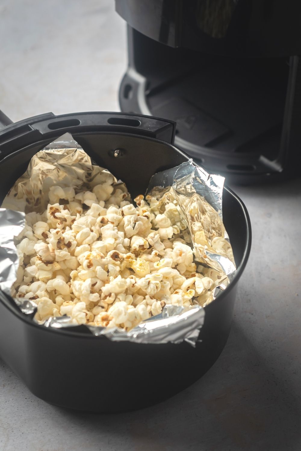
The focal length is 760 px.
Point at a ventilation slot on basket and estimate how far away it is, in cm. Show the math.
Location: (123, 121)
Opposite edges: (108, 120), (141, 123)
Size in pixels = √((141 - 108)² + (123 - 120)²) = 33 px
Actual size ≈ 2.8 cm
Depth = focal length · actual size / size in pixels = 760 · 2.8 / 33 = 64.5 cm
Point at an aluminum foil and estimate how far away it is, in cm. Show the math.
Location: (198, 213)
Opposite edges: (175, 167), (230, 280)
Size in pixels = √((230 - 175)² + (280 - 167)²) = 126 px
Actual size ≈ 10.0 cm
Depth = focal length · actual size / size in pixels = 760 · 10.0 / 126 = 60.3 cm
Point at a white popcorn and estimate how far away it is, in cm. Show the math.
Location: (109, 257)
Opposite edges: (17, 248), (219, 275)
Size in pixels = √((219 - 17)² + (275 - 248)²) = 204 px
Actual size ≈ 15.9 cm
Depth = focal length · actual size / size in pixels = 760 · 15.9 / 204 = 59.2 cm
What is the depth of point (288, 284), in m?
0.663
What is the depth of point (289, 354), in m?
0.609
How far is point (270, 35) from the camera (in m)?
0.632
